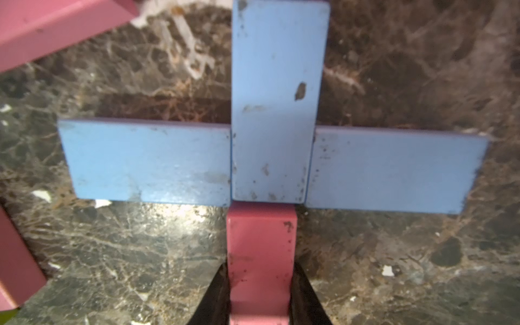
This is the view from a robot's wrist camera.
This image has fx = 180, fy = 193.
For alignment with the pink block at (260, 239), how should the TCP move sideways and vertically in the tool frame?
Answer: 0.001 m to the right, then 0.032 m up.
